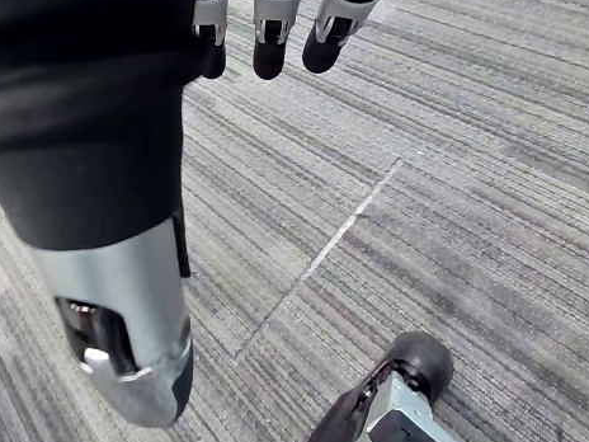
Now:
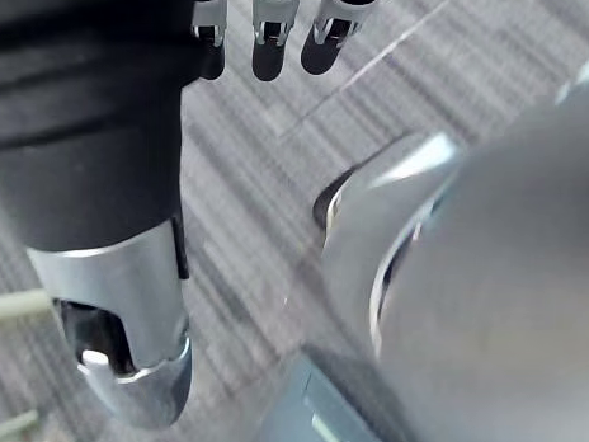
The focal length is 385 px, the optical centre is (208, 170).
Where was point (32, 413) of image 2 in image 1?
out of view
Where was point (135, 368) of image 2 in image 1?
on the gripper
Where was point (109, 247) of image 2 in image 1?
on the gripper
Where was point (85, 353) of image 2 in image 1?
on the gripper
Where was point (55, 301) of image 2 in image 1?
on the gripper
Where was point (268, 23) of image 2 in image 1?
on the gripper
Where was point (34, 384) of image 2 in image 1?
out of view
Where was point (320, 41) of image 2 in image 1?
on the gripper
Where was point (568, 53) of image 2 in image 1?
[543, 227]
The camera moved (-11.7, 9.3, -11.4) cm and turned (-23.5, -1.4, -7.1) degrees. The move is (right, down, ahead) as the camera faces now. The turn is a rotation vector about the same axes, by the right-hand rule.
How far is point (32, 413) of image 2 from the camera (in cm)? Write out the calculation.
In image 1: out of view, so can't triangulate
Estimated depth ~ 71.2 cm
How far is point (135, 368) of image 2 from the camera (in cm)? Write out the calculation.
In image 1: it moves with the camera, so can't triangulate
Estimated depth ~ 7.2 cm
